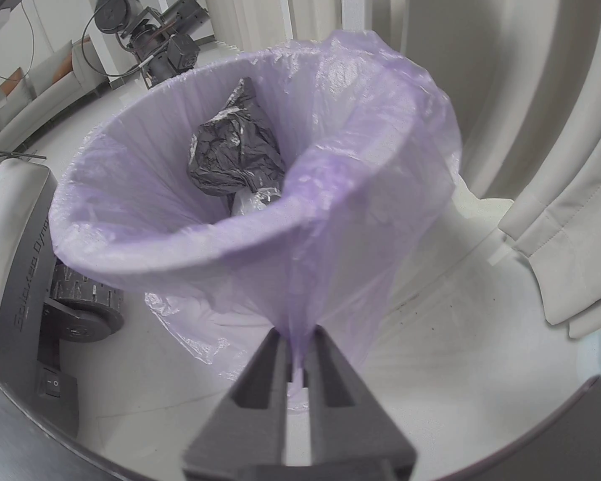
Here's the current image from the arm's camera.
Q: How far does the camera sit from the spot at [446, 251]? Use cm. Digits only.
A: 29.0
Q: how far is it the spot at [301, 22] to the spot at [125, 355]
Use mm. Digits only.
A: 991
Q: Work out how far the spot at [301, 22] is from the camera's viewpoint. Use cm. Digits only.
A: 52.7
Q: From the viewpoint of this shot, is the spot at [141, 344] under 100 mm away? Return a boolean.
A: false
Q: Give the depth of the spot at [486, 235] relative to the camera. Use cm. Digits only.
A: 29.0
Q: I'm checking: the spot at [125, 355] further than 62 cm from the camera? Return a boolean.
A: false
